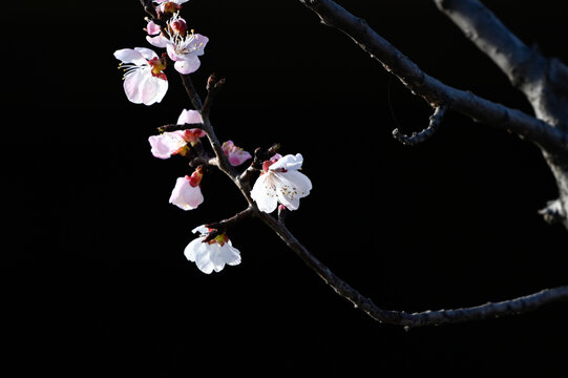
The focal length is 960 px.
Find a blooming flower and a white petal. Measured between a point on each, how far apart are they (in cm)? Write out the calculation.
Blooming flower: pixel (280, 184), depth ≈ 35.6 cm
White petal: pixel (291, 188), depth ≈ 36.0 cm
Offset across the image ≈ 0.4 cm
Depth offset = 36.0 − 35.6 = 0.4 cm
Distance = √(offset across the image² + depth offset²) = √(0.4² + 0.4²) = 0.6 cm
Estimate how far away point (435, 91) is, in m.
0.368
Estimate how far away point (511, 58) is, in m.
0.416
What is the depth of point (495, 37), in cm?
40.7
